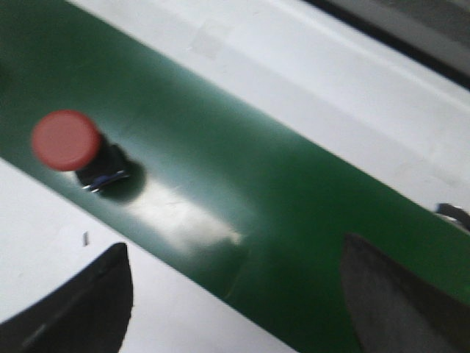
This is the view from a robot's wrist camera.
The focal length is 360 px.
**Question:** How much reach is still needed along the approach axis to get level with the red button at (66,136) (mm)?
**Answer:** Roughly 66 millimetres.

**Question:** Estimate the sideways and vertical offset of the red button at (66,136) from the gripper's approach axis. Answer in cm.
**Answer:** 8.1 centimetres left and 2.5 centimetres up.

